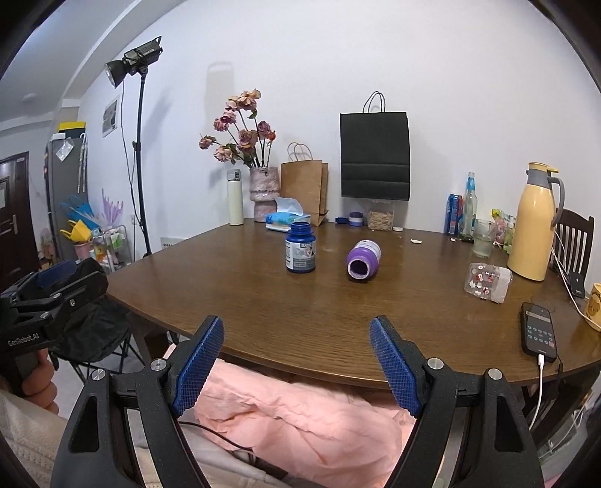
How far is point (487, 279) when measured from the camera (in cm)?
31.1

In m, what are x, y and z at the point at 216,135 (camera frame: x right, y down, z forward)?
(-0.419, -0.617, 1.031)

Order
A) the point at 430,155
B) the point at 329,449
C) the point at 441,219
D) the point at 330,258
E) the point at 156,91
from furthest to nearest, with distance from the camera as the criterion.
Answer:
the point at 156,91
the point at 441,219
the point at 430,155
the point at 330,258
the point at 329,449

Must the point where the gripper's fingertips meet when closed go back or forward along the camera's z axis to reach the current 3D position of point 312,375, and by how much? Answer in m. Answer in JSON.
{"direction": "forward", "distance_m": 0.102}

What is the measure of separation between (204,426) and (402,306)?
1.200ft

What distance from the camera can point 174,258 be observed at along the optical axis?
0.573 meters

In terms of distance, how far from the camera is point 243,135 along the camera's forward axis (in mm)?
776

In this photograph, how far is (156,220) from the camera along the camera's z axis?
1385mm

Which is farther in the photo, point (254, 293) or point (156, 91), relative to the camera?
point (156, 91)

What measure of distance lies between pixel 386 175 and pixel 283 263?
1.596ft

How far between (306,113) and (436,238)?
72.3cm

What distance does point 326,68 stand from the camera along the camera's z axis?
0.742 m

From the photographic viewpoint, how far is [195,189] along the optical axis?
1.184 m

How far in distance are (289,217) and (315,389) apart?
0.609m

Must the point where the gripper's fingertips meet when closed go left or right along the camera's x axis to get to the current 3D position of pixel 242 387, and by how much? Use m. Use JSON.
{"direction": "left", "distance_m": 0.069}

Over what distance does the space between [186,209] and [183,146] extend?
1.265 feet

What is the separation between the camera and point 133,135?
1.250 meters

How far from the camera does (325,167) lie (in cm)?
87.6

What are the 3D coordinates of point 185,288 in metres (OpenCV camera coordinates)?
(-0.219, 0.066, 0.414)

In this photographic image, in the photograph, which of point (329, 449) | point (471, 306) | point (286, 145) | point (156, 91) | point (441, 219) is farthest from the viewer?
point (156, 91)

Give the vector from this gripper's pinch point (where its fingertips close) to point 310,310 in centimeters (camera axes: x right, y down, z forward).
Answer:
(1.9, 4.9, 21.8)

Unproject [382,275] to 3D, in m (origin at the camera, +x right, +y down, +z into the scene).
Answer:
(0.176, 0.043, 0.455)

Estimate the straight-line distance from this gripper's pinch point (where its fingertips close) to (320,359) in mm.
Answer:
146

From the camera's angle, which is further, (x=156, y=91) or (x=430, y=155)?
(x=156, y=91)

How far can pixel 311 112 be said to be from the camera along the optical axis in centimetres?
84.1

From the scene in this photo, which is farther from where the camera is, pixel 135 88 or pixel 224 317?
pixel 135 88

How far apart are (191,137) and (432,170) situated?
1222 mm
